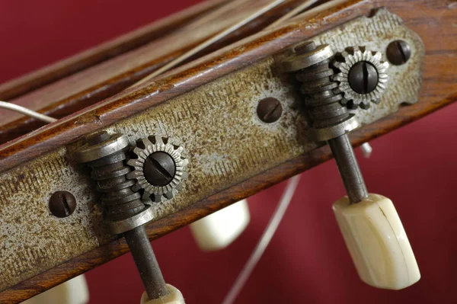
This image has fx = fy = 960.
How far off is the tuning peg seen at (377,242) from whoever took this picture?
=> ~15 centimeters
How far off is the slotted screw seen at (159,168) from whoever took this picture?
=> ~15 centimeters
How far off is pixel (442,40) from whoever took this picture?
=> ~17 centimeters
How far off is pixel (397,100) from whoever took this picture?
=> ~16 centimeters
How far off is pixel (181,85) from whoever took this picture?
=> ~15 centimeters
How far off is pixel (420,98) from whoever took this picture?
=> ~17 centimeters
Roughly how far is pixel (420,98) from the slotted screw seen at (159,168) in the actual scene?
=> ~5 centimeters
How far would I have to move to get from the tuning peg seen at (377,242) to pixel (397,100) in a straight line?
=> ~3 centimeters
